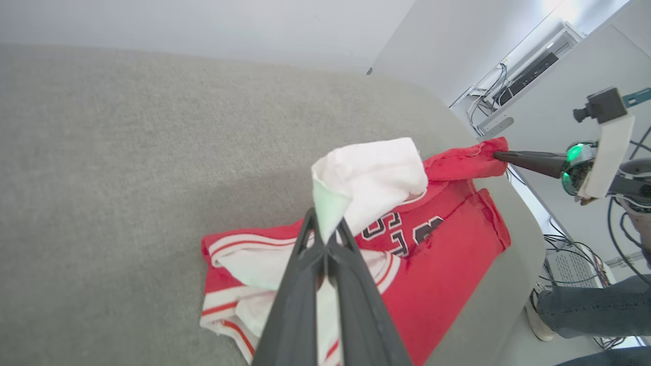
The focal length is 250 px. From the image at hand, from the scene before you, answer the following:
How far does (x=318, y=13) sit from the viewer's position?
50.1cm

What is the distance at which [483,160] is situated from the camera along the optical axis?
363 mm

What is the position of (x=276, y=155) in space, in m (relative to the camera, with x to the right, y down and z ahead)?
(-0.053, -0.030, 0.272)

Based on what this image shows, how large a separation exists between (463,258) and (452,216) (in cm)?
6.0

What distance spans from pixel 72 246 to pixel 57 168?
6.5 centimetres

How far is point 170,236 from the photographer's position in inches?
7.43

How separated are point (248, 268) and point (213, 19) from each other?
1.400 ft

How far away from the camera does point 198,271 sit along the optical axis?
0.185 metres

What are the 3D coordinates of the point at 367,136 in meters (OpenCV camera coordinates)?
(0.060, -0.067, 0.361)

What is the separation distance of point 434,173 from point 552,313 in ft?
3.892

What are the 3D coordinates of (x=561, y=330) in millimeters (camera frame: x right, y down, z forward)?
(963, 606, 994)

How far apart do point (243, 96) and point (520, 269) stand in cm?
48.0

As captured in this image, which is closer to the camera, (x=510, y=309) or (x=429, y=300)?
(x=429, y=300)

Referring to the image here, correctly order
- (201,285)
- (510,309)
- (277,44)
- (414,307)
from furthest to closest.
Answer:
1. (277,44)
2. (510,309)
3. (414,307)
4. (201,285)

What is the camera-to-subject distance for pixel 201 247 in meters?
0.194

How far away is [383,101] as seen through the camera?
1.470 ft

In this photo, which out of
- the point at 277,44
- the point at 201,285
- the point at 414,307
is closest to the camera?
the point at 201,285

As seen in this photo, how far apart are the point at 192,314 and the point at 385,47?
748mm

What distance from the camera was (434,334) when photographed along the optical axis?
9.96 inches

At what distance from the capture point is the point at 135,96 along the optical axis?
24.2cm

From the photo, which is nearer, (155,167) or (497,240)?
(155,167)

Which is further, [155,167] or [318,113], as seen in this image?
[318,113]

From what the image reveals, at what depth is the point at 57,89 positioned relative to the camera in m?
0.212
